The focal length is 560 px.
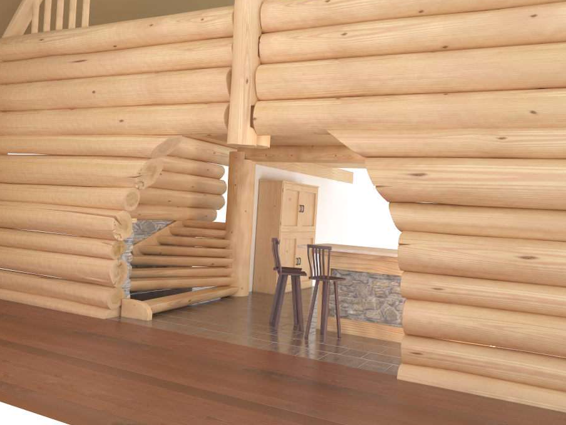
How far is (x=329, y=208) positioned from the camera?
15392mm

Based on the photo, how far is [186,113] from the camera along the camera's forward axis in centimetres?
769

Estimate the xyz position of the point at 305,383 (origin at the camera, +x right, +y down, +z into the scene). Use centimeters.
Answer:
(23, 177, 575)

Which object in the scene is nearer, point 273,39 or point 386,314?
point 273,39

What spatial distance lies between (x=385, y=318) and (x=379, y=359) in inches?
48.6

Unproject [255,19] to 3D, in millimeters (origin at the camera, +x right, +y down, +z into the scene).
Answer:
(-361, -2496, 7209)

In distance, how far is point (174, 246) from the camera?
11.2 meters

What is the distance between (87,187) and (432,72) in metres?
5.57

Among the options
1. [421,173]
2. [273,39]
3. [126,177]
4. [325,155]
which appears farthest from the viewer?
[325,155]

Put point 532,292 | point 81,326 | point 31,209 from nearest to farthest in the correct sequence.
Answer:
point 532,292, point 81,326, point 31,209

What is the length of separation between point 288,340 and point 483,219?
3155mm

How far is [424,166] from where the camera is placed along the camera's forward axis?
240 inches

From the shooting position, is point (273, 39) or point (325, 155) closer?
point (273, 39)

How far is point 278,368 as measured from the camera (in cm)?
624

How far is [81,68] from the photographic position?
8.79 metres

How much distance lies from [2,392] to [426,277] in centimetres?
433

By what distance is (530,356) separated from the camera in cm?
563

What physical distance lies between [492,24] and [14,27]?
7.96 metres

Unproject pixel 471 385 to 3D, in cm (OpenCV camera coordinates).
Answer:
(197, 180, 576)

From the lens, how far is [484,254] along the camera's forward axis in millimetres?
5763

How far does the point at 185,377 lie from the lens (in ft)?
18.7

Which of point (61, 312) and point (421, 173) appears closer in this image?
point (421, 173)

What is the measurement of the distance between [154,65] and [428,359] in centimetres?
550
